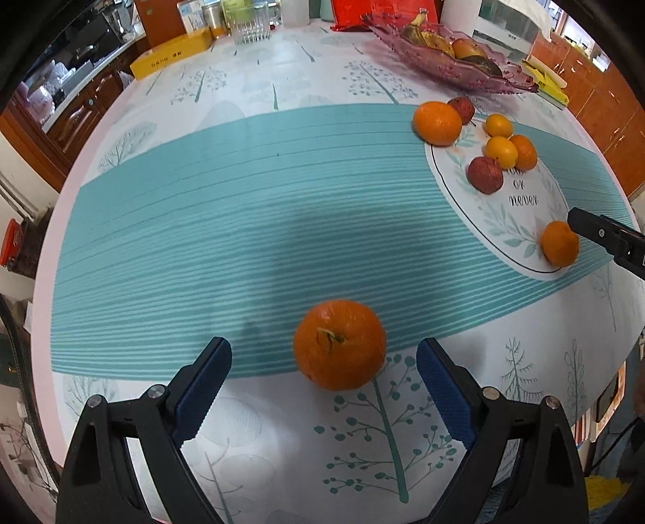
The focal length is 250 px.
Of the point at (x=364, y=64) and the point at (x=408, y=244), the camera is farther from the point at (x=364, y=64).
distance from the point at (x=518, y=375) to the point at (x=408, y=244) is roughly 0.128 m
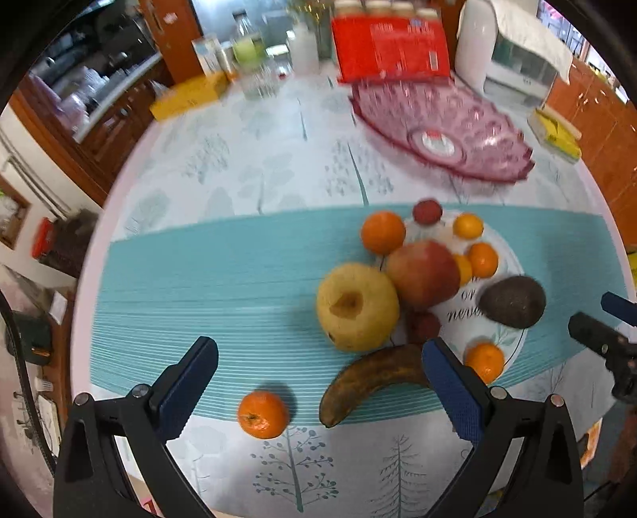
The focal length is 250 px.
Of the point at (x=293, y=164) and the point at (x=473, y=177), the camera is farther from the point at (x=293, y=164).
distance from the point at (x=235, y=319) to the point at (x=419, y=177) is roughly 0.283 m
